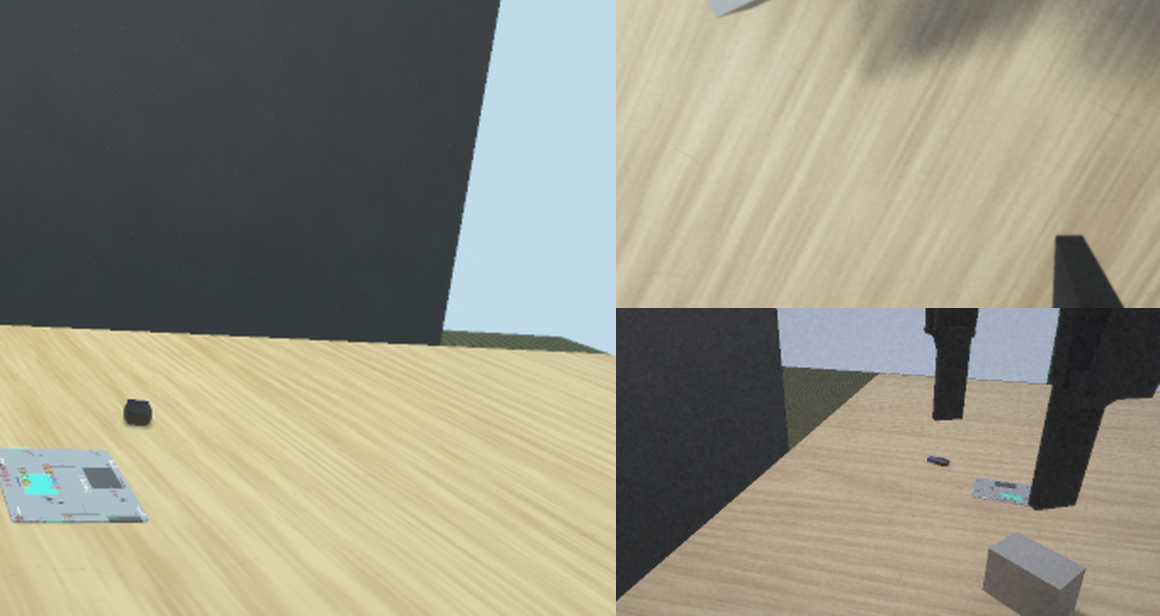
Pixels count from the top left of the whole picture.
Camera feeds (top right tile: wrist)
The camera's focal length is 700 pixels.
how far apart the spot at x=975, y=199 and the spot at x=659, y=1
(A) 3.3 inches
(B) 10.9 inches
(C) 6.0 inches
(D) 19.7 inches
C
the depth at the spot at x=784, y=278?
(A) 12.4 inches
(B) 18.5 inches
(C) 8.3 inches
A
What distance separates the spot at x=779, y=136 from the camera?
(A) 19.0 inches
(B) 31.0 inches
(C) 50.5 inches
(D) 11.7 inches
D
